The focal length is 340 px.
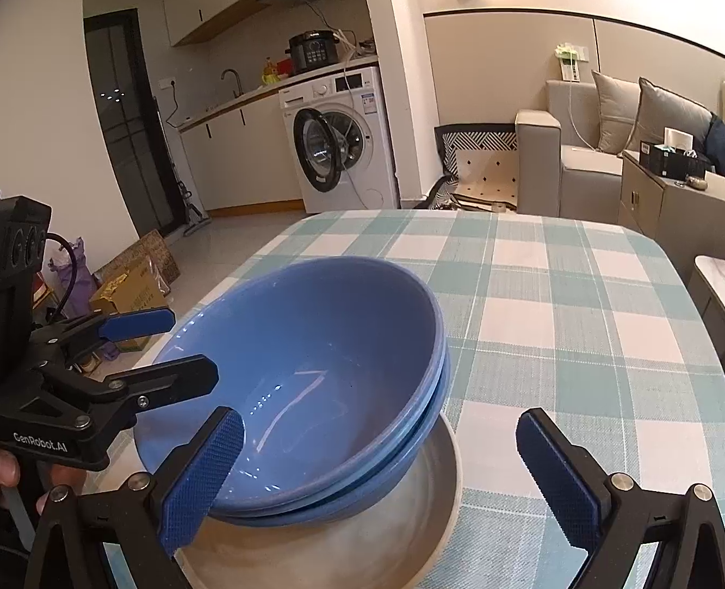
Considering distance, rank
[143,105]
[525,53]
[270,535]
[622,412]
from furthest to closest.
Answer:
1. [143,105]
2. [525,53]
3. [622,412]
4. [270,535]

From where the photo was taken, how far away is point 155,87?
2.231 meters

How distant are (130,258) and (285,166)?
129.3 cm

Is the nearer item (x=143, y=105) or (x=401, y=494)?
(x=401, y=494)

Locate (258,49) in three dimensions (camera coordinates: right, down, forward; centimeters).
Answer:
(-93.8, -217.0, 222.5)

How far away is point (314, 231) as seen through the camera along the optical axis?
24.87 inches

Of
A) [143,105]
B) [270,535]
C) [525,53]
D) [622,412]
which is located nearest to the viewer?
[270,535]

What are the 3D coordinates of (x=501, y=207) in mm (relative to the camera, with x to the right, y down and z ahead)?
(811, -523, 1782)

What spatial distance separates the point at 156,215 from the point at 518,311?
326.8 centimetres

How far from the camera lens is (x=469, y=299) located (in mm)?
357

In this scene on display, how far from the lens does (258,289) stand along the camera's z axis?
0.798 ft

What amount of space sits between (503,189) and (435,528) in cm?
226.6

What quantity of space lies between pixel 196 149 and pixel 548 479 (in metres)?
3.307

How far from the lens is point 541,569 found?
0.432 feet

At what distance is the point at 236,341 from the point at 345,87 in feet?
6.266

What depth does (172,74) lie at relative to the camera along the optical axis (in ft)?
7.607

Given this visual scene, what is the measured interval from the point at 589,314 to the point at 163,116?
11.468ft

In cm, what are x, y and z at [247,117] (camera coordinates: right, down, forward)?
(-89.3, -137.0, 218.5)

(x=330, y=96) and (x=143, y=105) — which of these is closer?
(x=330, y=96)

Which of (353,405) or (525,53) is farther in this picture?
(525,53)

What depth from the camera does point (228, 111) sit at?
222.1 centimetres

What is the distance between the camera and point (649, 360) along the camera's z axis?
232mm

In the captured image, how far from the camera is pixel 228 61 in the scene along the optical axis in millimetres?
2406
